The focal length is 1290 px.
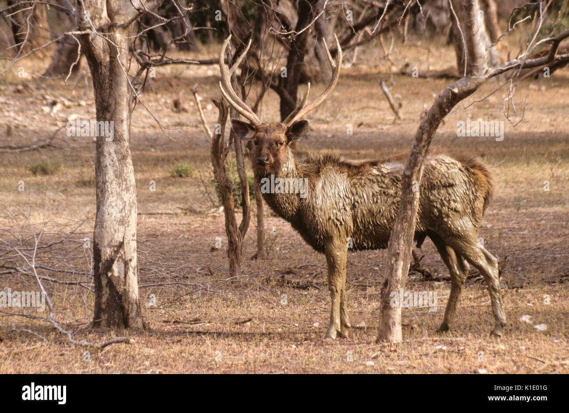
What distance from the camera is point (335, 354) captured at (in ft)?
39.2

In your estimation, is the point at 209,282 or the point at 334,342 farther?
the point at 209,282

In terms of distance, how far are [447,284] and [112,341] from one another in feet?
20.4

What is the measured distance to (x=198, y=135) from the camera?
42.0 meters

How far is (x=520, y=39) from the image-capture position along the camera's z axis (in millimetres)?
12852

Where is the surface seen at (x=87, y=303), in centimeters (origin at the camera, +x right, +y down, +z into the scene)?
(-246, 121, 1612)

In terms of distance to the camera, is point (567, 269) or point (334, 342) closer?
point (334, 342)

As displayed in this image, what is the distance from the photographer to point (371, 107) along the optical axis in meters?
44.2

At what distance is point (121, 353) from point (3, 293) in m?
4.00

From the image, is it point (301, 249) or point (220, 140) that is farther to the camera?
point (301, 249)

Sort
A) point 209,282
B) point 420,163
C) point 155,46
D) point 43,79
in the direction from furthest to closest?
point 155,46 → point 43,79 → point 209,282 → point 420,163

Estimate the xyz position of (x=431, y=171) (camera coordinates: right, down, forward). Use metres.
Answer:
(1.52, -0.36, 13.35)

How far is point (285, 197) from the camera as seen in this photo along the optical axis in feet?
44.5

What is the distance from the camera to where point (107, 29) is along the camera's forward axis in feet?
41.9

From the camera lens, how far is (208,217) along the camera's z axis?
86.3 feet

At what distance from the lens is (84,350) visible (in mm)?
12258

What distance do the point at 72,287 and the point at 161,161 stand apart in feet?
62.1

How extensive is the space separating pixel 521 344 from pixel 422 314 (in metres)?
2.87

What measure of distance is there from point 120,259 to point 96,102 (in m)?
1.62

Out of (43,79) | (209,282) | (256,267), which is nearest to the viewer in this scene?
(209,282)

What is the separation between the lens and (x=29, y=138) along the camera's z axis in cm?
3816

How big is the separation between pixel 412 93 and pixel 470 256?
33047mm

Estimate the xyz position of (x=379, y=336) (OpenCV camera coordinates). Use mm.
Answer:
(914, 1254, 12445)
